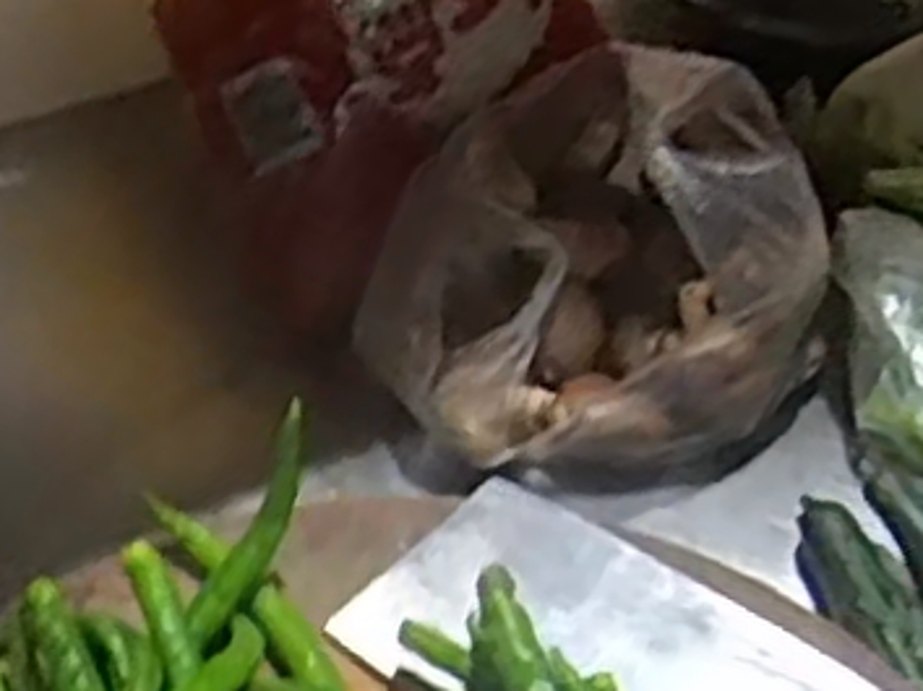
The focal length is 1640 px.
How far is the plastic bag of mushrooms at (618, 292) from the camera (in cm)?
76.0
